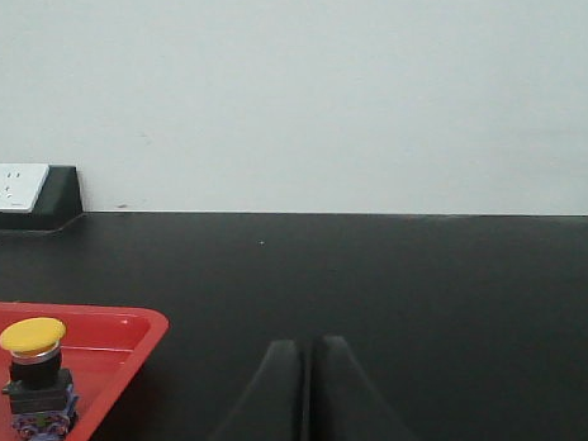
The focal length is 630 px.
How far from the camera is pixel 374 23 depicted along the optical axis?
81.2 cm

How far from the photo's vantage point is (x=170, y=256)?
0.742 metres

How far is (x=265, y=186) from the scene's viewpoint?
899 mm

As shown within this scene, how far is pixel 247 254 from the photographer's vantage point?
74.4cm

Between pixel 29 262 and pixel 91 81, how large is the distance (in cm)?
27.5

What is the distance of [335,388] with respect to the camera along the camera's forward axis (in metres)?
0.095

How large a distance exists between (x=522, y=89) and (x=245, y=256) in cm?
42.6

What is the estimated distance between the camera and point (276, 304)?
61.2 cm

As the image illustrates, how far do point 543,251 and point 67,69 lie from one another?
65.9cm

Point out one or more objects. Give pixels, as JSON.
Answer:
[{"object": "tray", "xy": [105, 382]}]

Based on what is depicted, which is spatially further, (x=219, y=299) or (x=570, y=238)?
(x=570, y=238)

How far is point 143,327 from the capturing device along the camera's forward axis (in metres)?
0.517

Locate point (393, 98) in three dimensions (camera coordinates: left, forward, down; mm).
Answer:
(-133, 842, -164)

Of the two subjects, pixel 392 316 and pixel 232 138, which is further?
pixel 232 138

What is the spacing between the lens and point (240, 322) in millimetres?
577

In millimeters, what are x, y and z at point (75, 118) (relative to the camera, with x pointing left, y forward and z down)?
(305, 891, -142)

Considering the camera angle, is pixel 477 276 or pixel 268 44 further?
pixel 268 44

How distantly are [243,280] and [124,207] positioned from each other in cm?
33.0
